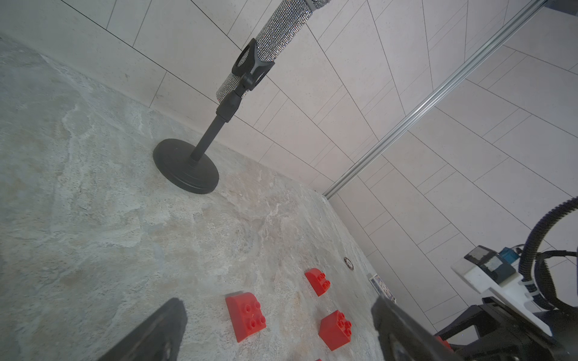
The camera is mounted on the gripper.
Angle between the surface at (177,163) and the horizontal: 6°
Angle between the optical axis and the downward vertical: 72°
